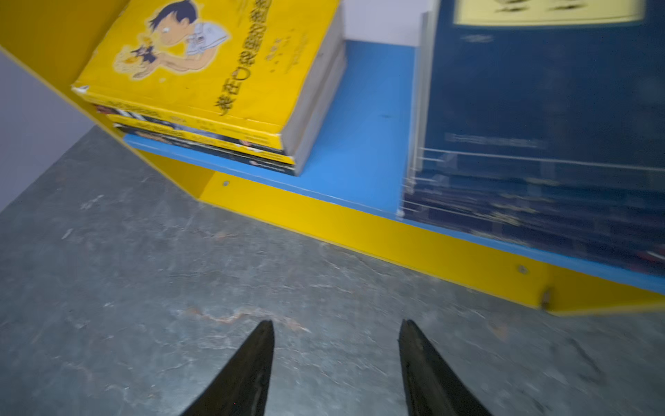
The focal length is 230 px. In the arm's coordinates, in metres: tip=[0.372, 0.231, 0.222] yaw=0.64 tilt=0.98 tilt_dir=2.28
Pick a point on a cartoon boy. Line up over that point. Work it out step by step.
Cartoon boy: pixel (176, 26)
Going straight down, the gripper lands at: (354, 339)
Offset right in the image: about -0.145 m
Offset up in the image: about 0.229 m
Image right, in the arm's axes = (cos(yaw), sin(yaw)) = (cos(0.64), sin(0.64)) = (0.802, 0.597)
Image up, in the arm's axes = (-sin(yaw), cos(yaw)) = (-0.597, 0.802)
Move = offset right * image right + offset up * image up = -0.145 * (0.802, 0.597) + 0.229 * (-0.597, 0.802) = (-0.253, 0.097) m
Target = tip + move = (0.372, 0.231) + (-0.253, 0.097) = (0.119, 0.328) m
Length of the move = sqrt((-0.253)^2 + 0.097^2) = 0.271 m
Lined up before the move (within 0.02 m)? 0.271 >= 0.02, so no
